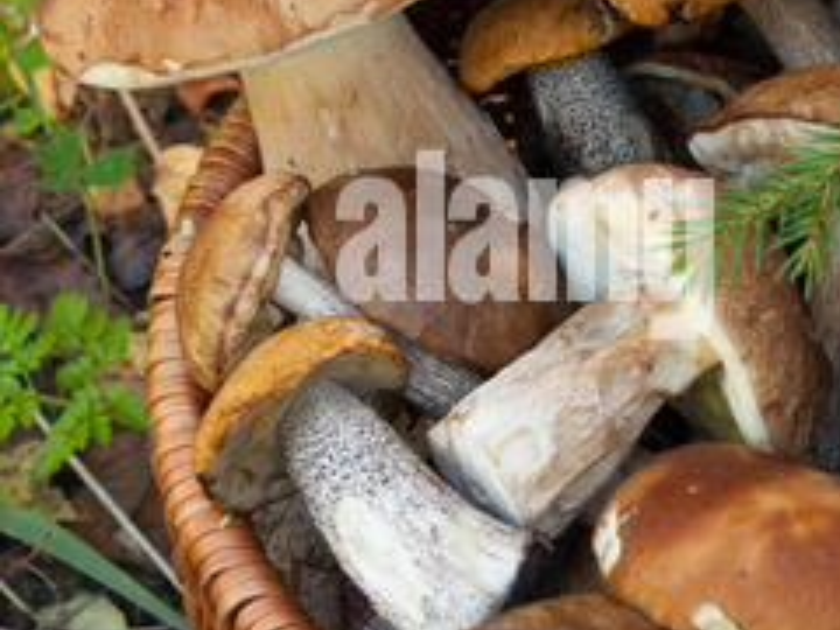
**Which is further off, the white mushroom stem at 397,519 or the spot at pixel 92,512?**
the spot at pixel 92,512

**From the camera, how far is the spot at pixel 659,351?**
about 59.8cm

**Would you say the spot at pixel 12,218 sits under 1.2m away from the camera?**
yes

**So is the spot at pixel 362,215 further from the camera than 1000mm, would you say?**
no

